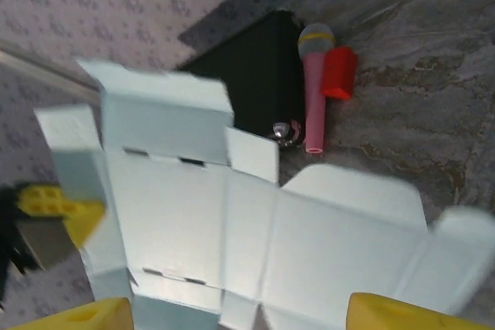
- Suppose the red block near x=337, y=79 is slid to the left in the camera's view while the gripper stays still. Relative to the gripper, is the red block near x=337, y=79 moving away from it or toward it?
- toward it
- Would shifting the gripper slightly leftward, as seen by the camera, bring it nearer to the red block near x=337, y=79?
- no
